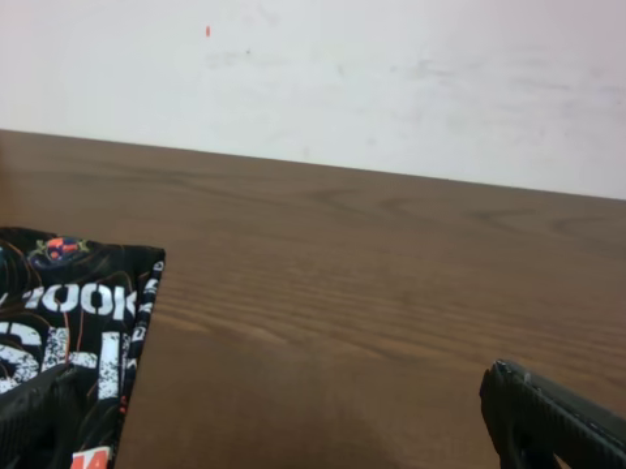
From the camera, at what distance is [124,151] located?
23.72 inches

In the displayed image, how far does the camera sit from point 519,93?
0.547 metres

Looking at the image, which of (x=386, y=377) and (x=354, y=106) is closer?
(x=386, y=377)

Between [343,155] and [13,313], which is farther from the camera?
[343,155]

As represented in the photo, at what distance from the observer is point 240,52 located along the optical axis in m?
0.551

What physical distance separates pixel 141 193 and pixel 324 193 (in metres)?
0.226

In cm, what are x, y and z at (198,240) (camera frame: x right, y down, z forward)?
(-11.8, 0.6, 42.8)

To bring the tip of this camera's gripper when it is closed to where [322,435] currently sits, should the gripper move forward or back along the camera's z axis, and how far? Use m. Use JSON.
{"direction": "forward", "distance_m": 0.168}

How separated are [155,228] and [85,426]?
240mm

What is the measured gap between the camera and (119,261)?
0.356 metres

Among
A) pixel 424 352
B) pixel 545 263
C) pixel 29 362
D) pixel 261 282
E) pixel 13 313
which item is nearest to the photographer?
pixel 29 362

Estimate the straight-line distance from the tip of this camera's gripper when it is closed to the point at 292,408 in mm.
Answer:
200

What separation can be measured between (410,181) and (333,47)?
20.6 centimetres

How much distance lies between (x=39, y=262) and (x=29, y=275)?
17 mm

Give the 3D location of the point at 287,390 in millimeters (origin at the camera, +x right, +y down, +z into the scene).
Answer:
(-18, 107, 289)

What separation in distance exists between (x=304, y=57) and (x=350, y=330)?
370 millimetres

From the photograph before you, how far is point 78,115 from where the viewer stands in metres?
0.616

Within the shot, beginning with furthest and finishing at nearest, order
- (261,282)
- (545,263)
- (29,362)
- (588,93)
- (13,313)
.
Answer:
(588,93) > (545,263) > (261,282) > (13,313) > (29,362)

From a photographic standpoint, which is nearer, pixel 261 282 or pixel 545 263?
pixel 261 282

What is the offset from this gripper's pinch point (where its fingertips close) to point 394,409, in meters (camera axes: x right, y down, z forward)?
(0.061, 0.083, 0.191)

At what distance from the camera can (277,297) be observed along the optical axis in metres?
0.367

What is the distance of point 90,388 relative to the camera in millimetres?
250

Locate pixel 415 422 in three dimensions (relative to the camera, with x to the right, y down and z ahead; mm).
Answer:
(66, 123, 279)

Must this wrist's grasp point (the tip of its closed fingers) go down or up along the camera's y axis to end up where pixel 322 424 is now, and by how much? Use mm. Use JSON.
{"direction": "down", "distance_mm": 87}

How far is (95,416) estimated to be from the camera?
23.9 centimetres

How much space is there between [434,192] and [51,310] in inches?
18.39

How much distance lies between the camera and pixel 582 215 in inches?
22.01
